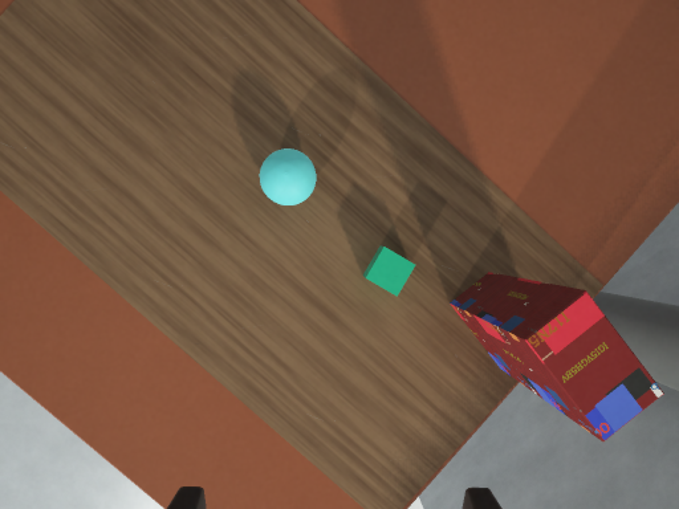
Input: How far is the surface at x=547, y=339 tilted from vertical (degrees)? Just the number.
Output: 90
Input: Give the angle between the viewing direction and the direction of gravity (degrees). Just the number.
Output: 3
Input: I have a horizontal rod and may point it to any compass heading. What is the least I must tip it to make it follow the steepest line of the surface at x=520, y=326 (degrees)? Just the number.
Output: 90
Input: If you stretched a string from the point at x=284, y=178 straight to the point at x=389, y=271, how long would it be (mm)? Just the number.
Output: 97
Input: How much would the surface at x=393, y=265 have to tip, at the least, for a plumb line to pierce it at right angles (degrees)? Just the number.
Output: 0
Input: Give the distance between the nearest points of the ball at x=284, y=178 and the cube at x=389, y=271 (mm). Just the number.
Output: 64
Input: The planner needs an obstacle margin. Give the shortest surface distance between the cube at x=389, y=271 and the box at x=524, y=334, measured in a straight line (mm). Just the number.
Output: 42
